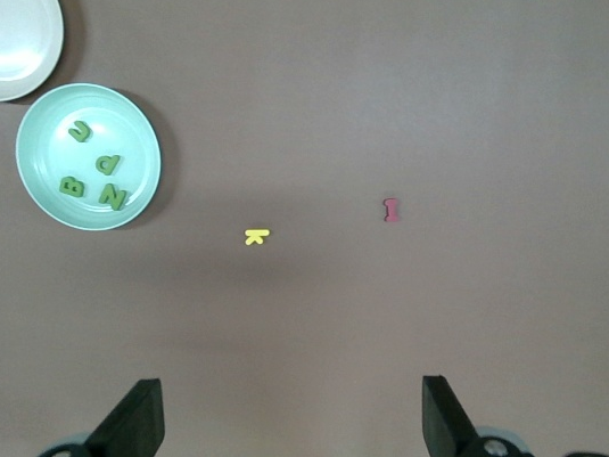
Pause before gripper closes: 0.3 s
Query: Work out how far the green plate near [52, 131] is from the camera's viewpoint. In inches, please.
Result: 24.3 inches.
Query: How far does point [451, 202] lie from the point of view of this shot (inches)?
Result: 24.1 inches.
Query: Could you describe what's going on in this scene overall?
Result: A plain greyish-brown surface holds a mint-green plate with four green letters on it, next to a white plate that is partly out of view. A yellow letter and a pinkish-red letter lie on the bare surface. Two dark gripper fingers reach in from the bottom edge.
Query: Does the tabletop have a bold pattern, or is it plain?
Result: Plain, with no bold pattern
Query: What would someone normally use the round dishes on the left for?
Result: They are normally used for serving or holding food.
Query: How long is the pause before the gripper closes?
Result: The pause before the gripper closes is 0.3 s.
